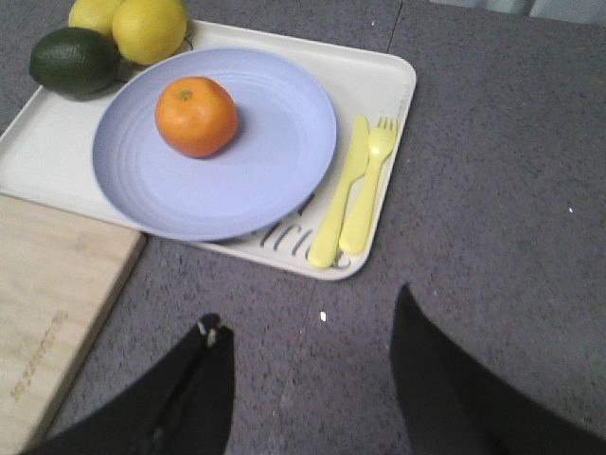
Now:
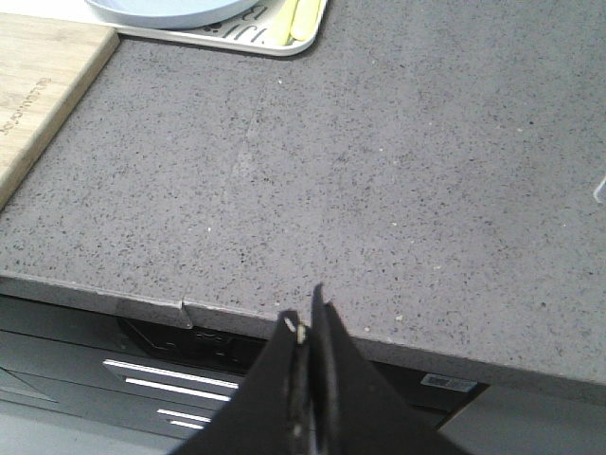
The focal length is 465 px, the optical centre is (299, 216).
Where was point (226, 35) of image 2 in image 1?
[265, 240]
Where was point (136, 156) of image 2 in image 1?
hidden
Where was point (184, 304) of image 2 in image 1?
out of view
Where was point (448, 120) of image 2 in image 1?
hidden
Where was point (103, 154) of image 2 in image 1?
hidden
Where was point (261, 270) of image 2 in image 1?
out of view
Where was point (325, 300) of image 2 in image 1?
out of view
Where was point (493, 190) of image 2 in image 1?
out of view
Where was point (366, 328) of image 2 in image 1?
out of view
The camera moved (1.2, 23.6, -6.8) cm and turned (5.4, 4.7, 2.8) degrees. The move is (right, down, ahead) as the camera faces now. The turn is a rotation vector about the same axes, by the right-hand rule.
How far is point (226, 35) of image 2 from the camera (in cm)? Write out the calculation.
In image 1: (265, 240)
Lens distortion: small
Without the rotation = (265, 240) rotated by (-5.4, -4.7, -2.8) degrees = (228, 287)
Parallax in y = 287 - 35 = 252 px
Pixels from centre = 287 - 216 = 71 px
Depth = (focal length · move down - pixels from centre · move ahead) / parallax = (465 · 23.6 - 71 · (-6.8)) / 252 = (10974 - (-482.8)) / 252 = 11456.8 / 252 = 45.5 cm
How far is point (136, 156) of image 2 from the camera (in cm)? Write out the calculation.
In image 1: hidden, so can't triangulate
Depth ≈ 37.6 cm
